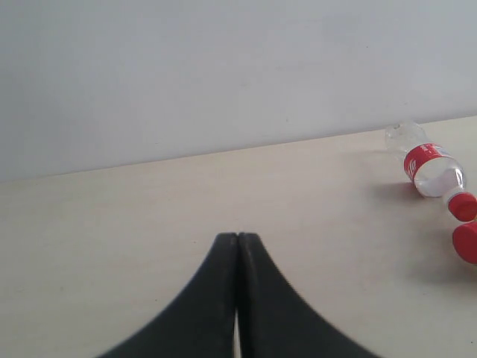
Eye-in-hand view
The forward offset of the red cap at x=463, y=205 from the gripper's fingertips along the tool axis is 10.1 inches.
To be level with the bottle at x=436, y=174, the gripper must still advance 13.5 inches.
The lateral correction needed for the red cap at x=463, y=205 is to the right.
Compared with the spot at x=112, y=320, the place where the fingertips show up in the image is higher.
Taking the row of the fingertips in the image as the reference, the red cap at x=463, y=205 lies above it.
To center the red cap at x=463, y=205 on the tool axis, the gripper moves 9.5 inches to the right and 4.4 inches down.
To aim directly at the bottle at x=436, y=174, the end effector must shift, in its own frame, down.
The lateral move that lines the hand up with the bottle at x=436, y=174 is 10.1 inches to the right.
